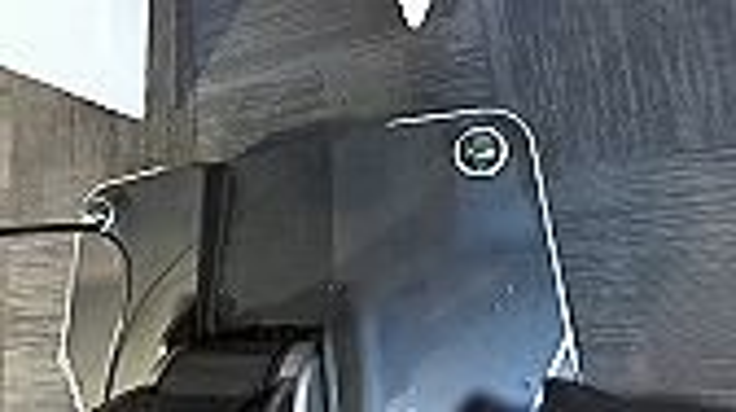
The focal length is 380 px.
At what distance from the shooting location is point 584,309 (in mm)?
613

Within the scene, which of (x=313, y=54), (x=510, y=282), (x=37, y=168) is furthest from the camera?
(x=37, y=168)

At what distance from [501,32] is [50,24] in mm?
790

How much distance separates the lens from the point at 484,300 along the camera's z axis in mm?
388

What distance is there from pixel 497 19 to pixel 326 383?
666 millimetres

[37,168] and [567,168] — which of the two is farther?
[37,168]

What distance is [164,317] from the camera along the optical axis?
0.506m

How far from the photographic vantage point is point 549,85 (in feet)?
2.150

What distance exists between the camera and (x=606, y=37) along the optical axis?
63.2 centimetres

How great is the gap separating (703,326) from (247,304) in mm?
667

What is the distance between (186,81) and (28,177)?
548 mm

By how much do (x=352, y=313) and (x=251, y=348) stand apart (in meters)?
0.113

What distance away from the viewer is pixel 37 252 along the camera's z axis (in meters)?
0.957

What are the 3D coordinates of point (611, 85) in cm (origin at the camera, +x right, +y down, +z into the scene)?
(41.7, -20.4, 62.6)

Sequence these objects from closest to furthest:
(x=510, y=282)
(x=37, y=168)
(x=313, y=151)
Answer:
(x=510, y=282) → (x=313, y=151) → (x=37, y=168)

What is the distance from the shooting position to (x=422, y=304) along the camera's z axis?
1.333 feet

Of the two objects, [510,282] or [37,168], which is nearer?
[510,282]

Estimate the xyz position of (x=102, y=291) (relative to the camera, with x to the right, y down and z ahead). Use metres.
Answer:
(-0.367, 0.118, 0.548)

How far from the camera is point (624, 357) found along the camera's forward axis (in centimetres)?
59.9

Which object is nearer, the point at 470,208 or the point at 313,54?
the point at 470,208

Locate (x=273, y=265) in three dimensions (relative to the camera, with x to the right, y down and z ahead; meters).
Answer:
(-0.110, 0.074, 0.504)

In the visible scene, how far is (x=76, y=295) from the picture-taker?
1.844 ft

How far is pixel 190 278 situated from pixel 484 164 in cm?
39.5
